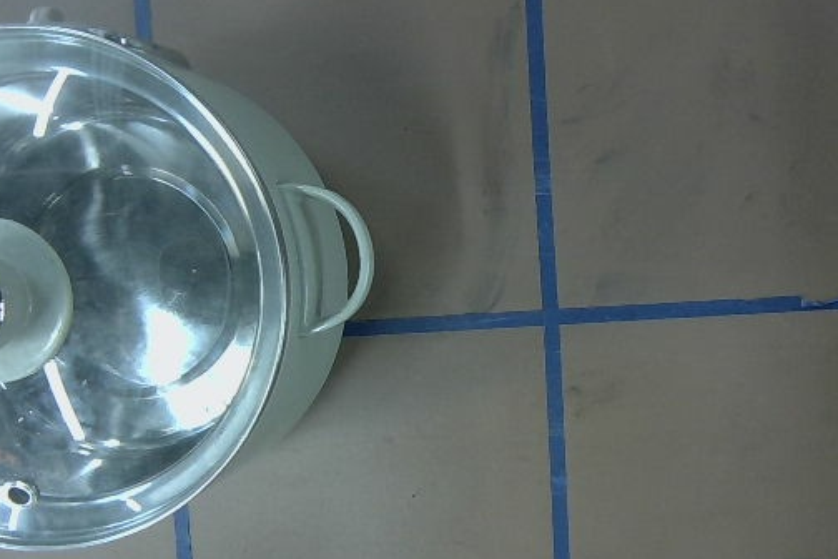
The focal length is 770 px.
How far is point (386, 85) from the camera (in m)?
0.47
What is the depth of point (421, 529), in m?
0.49
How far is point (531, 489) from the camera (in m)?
0.49
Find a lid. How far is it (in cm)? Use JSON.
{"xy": [118, 286], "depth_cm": 42.4}
